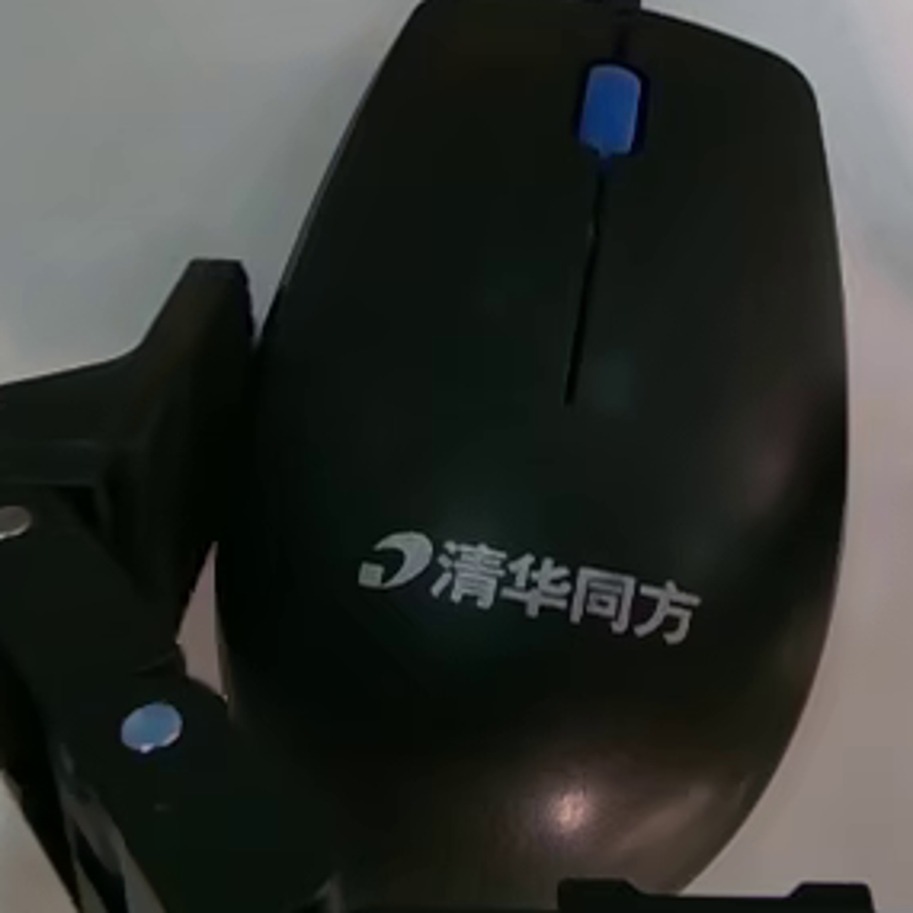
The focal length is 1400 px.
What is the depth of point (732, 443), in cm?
13.9
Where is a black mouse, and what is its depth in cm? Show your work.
Location: (536, 520)
Edge pixels: (253, 417), (842, 508)
Apparent size = √((842 − 253)² + (508 − 417)²) = 596 px
Actual size ≈ 6.1 cm
Depth = focal length × actual size / apparent size = 1400 × 6.1 / 596 = 14.3 cm
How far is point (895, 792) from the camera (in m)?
0.161
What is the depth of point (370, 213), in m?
0.151
